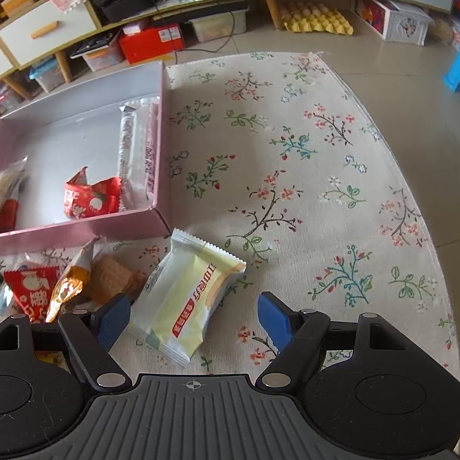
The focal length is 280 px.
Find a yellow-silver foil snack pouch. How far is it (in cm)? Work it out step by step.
Position in the image: (184, 290)
Edges: (154, 348), (212, 244)
Size in pixels = sqrt((212 - 154)^2 + (348 - 244)^2) = 119 px
Physical size: about 8.7 cm
Distance from the camera = focal length * physical size / size in pixels = 280 * 8.7 / 119 = 20.5 cm
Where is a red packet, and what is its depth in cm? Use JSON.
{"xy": [85, 200], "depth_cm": 22.3}
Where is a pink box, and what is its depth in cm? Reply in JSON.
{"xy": [66, 130], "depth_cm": 32.3}
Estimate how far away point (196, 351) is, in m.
0.188
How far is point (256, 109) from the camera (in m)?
0.273
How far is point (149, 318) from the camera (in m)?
0.194
